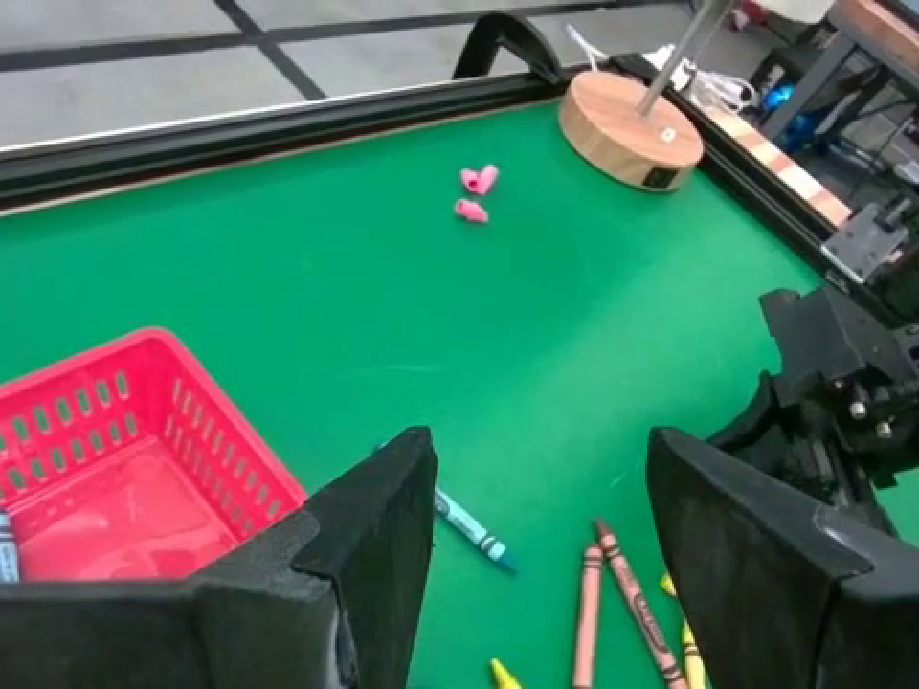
Does the TCP fall short of the brown-red crayon located at (x=634, y=594) after 8cm along its heading? Reply YES or NO.
YES
how far left-right is the brown-red crayon located at (x=634, y=594) relative to the hand
(Unit: cm) A rough figure will do. Positive means right.
6
